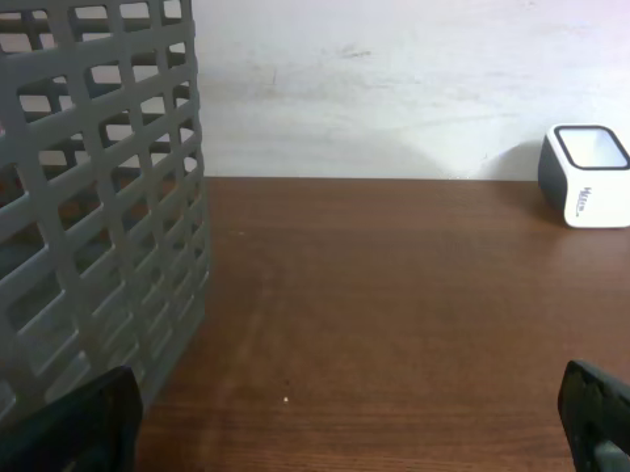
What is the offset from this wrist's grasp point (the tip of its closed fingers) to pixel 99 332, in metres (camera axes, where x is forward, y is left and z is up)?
(0.113, 0.108, -0.011)

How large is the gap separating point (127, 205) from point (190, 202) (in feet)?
0.24

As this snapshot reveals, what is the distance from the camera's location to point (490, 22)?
0.50m

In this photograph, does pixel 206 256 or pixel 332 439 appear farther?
pixel 206 256

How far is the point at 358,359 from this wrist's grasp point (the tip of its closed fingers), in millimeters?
229

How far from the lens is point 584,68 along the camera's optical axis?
0.51 meters

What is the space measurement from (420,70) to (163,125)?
0.41m

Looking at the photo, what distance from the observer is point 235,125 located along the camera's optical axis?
619mm

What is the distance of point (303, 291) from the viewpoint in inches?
15.35

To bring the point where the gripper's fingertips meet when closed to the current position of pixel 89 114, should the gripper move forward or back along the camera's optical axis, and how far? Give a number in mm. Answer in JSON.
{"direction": "forward", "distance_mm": 83}

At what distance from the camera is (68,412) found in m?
0.08

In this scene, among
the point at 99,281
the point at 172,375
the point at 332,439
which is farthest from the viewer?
the point at 172,375

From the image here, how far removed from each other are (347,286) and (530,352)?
0.16 m

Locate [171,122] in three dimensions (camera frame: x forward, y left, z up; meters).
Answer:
(0.246, 0.080, 0.064)

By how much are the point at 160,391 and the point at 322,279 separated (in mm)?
165

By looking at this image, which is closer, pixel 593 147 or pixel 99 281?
pixel 99 281

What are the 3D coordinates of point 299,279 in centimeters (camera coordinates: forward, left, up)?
(40.6, 1.3, -4.2)

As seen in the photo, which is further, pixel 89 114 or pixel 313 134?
pixel 313 134

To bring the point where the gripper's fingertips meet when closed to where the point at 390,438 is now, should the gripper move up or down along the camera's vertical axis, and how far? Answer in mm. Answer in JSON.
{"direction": "down", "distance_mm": 91}

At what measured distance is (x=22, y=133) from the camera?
14.7cm

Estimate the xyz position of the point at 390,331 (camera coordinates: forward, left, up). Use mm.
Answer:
(338, -61, -76)

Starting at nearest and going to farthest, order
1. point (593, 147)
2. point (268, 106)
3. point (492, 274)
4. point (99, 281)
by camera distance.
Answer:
point (99, 281), point (492, 274), point (593, 147), point (268, 106)

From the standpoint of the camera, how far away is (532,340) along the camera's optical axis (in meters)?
0.32

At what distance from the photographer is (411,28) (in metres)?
0.52

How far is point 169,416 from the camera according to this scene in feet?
0.94

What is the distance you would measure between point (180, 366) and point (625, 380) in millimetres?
320

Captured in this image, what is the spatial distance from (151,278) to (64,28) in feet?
0.45
